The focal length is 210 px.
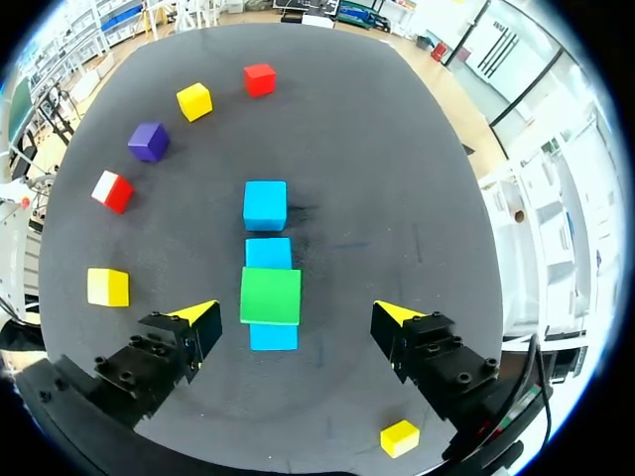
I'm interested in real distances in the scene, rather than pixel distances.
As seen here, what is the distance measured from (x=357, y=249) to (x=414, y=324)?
114 mm

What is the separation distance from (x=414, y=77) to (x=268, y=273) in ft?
1.57

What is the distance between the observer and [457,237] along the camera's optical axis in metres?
0.21

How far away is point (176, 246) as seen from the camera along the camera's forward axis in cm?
15.4

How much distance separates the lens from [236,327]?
145 millimetres

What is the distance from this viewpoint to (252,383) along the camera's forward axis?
133 millimetres

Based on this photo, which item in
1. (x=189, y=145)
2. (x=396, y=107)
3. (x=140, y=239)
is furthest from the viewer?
(x=396, y=107)

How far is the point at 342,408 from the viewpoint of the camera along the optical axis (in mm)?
135

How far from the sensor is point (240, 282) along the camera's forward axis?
15.6 cm

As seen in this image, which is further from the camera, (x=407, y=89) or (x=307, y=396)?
(x=407, y=89)

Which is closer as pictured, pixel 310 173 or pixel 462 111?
pixel 310 173

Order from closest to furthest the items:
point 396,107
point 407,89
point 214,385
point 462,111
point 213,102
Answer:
point 214,385
point 213,102
point 396,107
point 407,89
point 462,111

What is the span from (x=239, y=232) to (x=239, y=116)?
13.5 centimetres

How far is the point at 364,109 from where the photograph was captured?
0.778 ft

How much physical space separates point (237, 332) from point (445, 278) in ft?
0.70

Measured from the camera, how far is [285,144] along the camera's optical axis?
19.9 cm

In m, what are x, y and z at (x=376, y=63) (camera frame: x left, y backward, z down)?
(-0.143, -0.296, -0.328)

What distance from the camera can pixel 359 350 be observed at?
6.09 inches

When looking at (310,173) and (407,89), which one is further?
(407,89)

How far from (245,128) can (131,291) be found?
197 millimetres

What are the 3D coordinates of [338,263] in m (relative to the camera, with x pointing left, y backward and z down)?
(-0.030, -0.173, 0.027)

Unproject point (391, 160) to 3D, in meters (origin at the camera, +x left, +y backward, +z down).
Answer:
(-0.102, -0.218, -0.082)

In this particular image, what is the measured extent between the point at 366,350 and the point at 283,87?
0.31 metres
